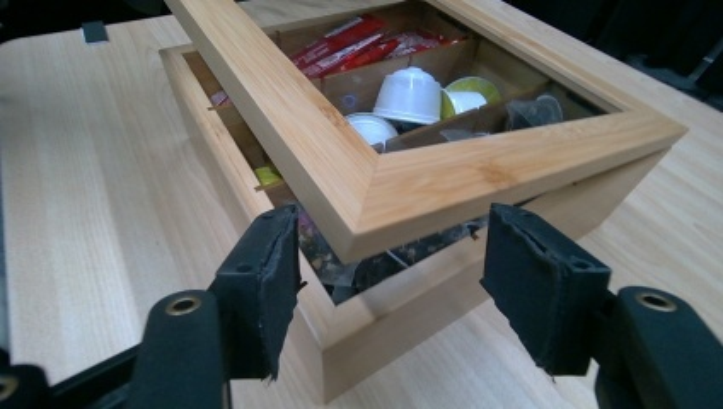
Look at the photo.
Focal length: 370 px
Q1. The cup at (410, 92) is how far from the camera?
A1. The cup at (410, 92) sits 237 millimeters from the camera.

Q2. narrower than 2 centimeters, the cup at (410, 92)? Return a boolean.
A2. False

